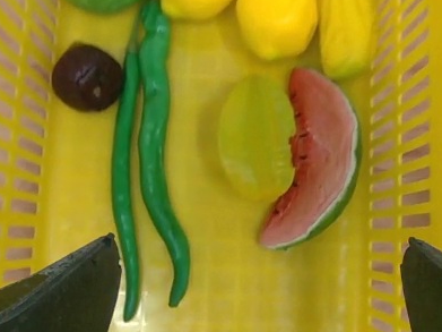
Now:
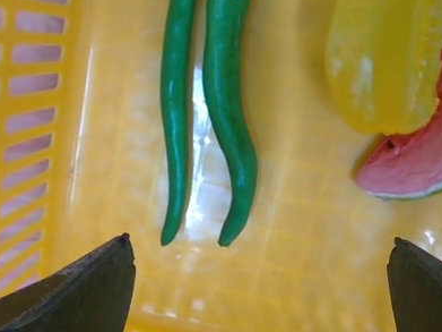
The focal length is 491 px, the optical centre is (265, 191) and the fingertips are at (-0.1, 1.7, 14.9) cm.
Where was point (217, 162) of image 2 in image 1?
[159, 251]
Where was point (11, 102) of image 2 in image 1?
[11, 215]
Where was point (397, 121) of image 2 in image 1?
[273, 185]
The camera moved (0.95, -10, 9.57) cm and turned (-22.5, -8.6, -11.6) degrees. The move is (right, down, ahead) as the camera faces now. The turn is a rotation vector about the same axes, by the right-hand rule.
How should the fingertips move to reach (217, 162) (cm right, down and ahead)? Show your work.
Same point in image 1: (159, 251)
Lens distortion: small
Corrected for the turn = (159, 251) rotated by (22.5, 8.6, 11.6) degrees = (242, 41)
Shift in y = 41 - 162 = -121 px
Pixels from centre = 41 - 191 = -150 px
Depth = (focal length * move down - pixels from centre * move ahead) / shift = (491 * (-10) - (-150) * 9.57) / (-121) = (-4910 - (-1435.5)) / (-121) = -3474.5 / (-121) = 28.7 cm
Right of the camera = (x - centre x) * depth / focal length = (217 - 265) * 28.7 / 491 = -2.8 cm
Down from the camera = (y - centre y) * depth / focal length = (162 - 191) * 28.7 / 491 = -1.7 cm
Offset = (right, down, depth) - fingertips = (-2.8, -1.7, 28.7) - (-0.1, 1.7, 14.9) = (-2.7, -3.4, 13.8) cm
Between the fingers? no
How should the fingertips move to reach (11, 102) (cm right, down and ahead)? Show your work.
Same point in image 1: (11, 215)
Lens distortion: small
Corrected for the turn = (11, 215) rotated by (22.5, 8.6, 11.6) degrees = (103, -26)
Shift in y = -26 - 102 = -128 px
Pixels from centre = -26 - 191 = -217 px
Depth = (focal length * move down - pixels from centre * move ahead) / shift = (491 * (-10) - (-217) * 9.57) / (-128) = (-4910 - (-2076.69)) / (-128) = -2833.31 / (-128) = 22.1 cm
Right of the camera = (x - centre x) * depth / focal length = (11 - 265) * 22.1 / 491 = -11.4 cm
Down from the camera = (y - centre y) * depth / focal length = (102 - 191) * 22.1 / 491 = -4.0 cm
Offset = (right, down, depth) - fingertips = (-11.4, -4.0, 22.1) - (-0.1, 1.7, 14.9) = (-11.3, -5.7, 7.2) cm
Between the fingers? no
